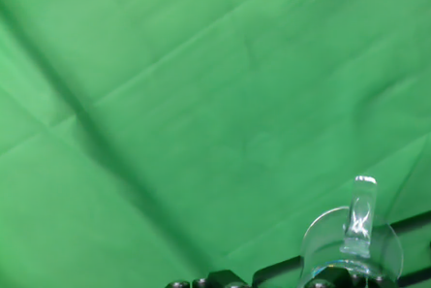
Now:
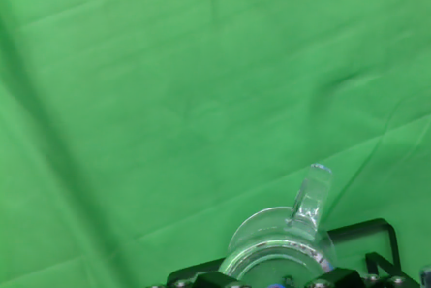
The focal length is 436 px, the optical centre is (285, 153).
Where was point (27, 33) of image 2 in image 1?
[101, 107]
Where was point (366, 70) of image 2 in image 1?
[403, 76]
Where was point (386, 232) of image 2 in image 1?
out of view
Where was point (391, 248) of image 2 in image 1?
out of view
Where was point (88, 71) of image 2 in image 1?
[156, 128]
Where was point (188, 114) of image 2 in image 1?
[245, 148]
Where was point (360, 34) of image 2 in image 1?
[392, 43]
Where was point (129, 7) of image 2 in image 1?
[177, 67]
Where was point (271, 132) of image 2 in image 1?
[321, 150]
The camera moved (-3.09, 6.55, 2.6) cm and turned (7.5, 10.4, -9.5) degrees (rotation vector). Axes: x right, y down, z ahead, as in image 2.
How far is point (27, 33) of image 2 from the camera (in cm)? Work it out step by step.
In image 1: (101, 107)
Lens distortion: small
Corrected for the turn = (101, 107) rotated by (-7.5, -10.4, 9.5) degrees = (8, 123)
Disparity in y = 123 - 33 = 90 px
Pixels from centre = 123 - 153 = -30 px
Depth = (focal length * move down - pixels from centre * move ahead) / disparity = (436 * 6.55 - (-30) * 2.6) / 90 = (2855.8 - (-78)) / 90 = 2933.8 / 90 = 32.6 cm
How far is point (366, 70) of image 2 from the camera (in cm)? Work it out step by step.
In image 1: (403, 76)
Lens distortion: small
Corrected for the turn = (403, 76) rotated by (-7.5, -10.4, 9.5) degrees = (326, 148)
Disparity in y = 148 - 70 = 78 px
Pixels from centre = 148 - 153 = -5 px
Depth = (focal length * move down - pixels from centre * move ahead) / disparity = (436 * 6.55 - (-5) * 2.6) / 78 = (2855.8 - (-13)) / 78 = 2868.8 / 78 = 36.8 cm
